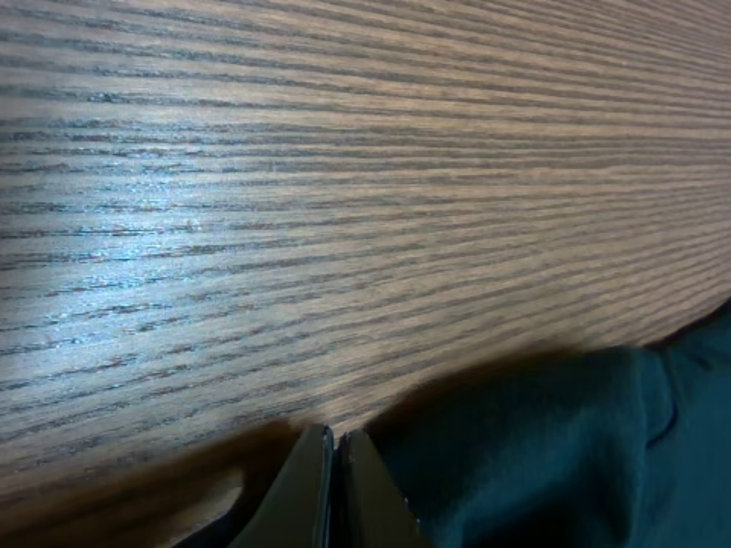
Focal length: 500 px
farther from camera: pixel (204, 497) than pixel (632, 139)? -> No.
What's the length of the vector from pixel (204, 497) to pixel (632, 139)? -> Roughly 7.1 inches.
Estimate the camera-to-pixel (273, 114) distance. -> Roughly 3.6 inches.
